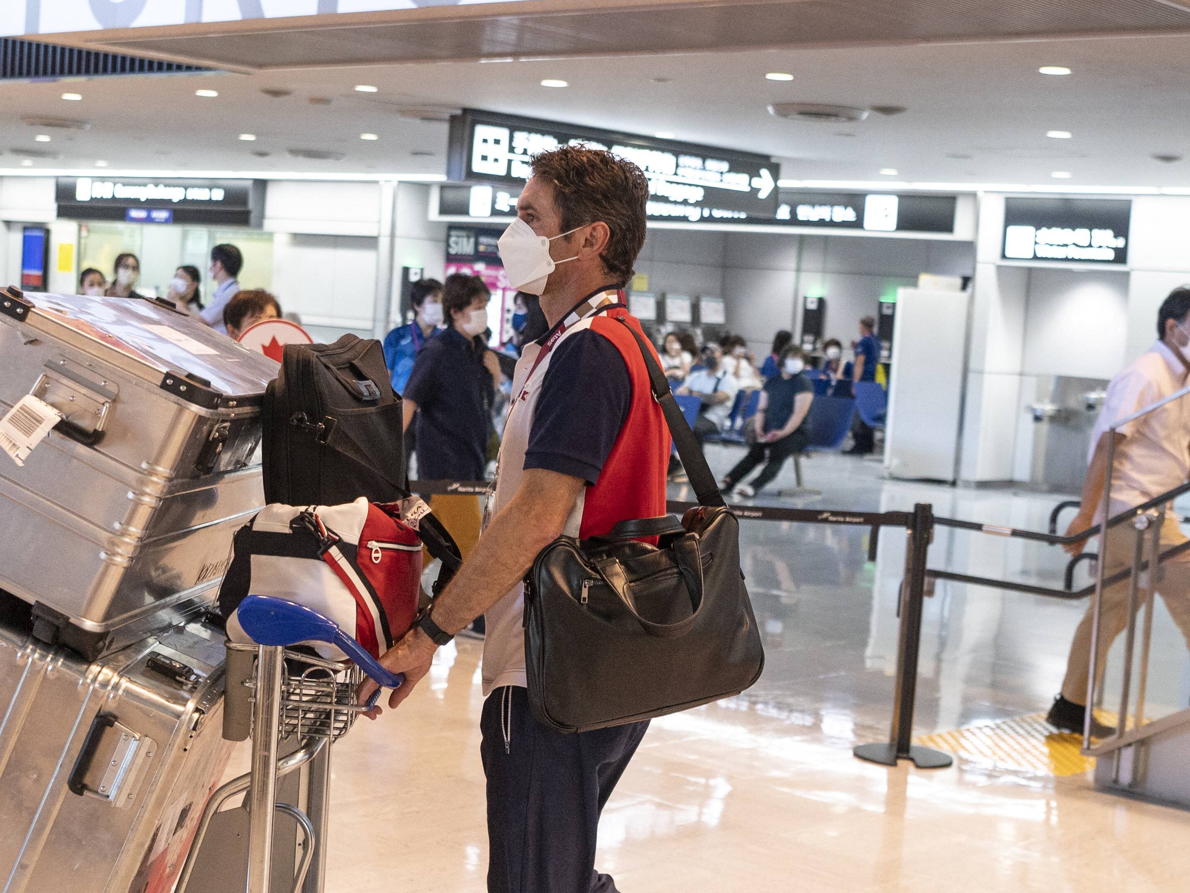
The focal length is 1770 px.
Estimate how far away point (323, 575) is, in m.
2.424
